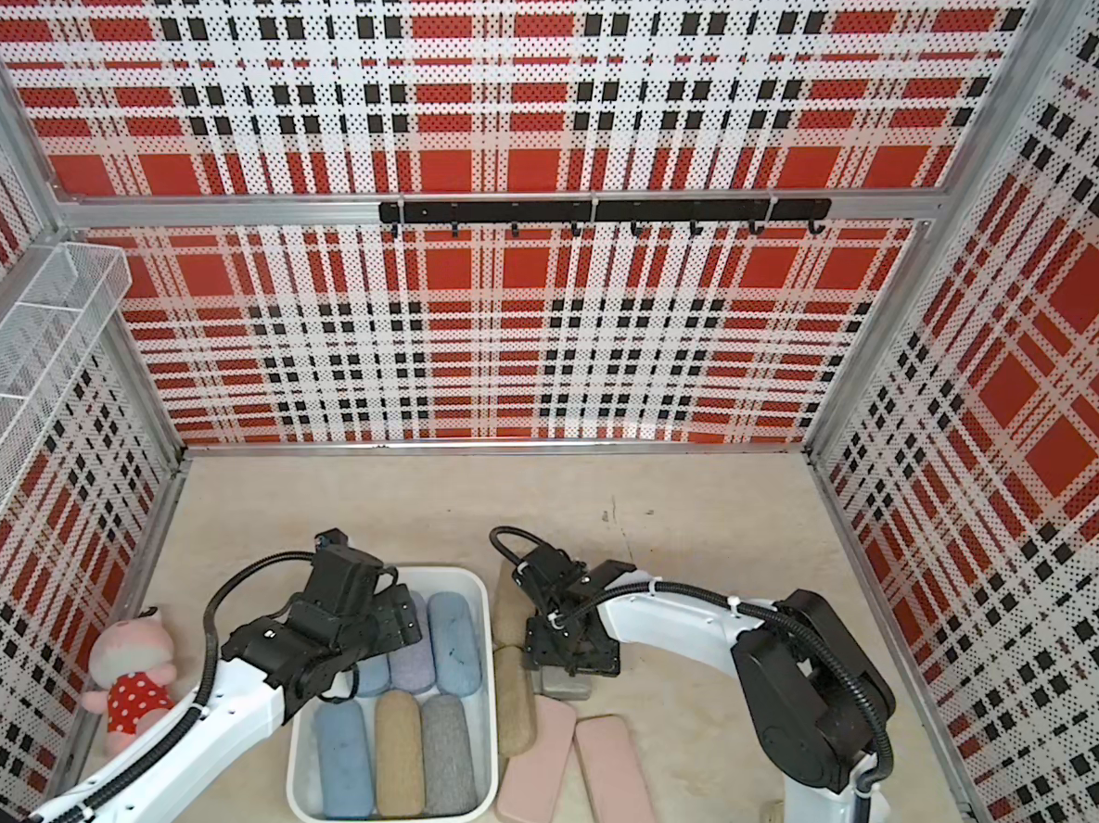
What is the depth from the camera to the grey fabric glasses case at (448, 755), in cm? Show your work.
Edges: (444, 694), (451, 816)
Physical span ~ 15.1 cm
Span in the image = sqrt((451 - 444)**2 + (816 - 694)**2) = 122 px
Focal length ~ 680 px
Distance = focal length * physical span / span in the image = 680 * 15.1 / 122 = 84.2 cm
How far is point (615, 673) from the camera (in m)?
0.871
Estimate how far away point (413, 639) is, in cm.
75.4
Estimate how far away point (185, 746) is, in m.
0.482
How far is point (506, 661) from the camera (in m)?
0.922
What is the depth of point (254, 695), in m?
0.534
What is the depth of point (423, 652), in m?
0.932
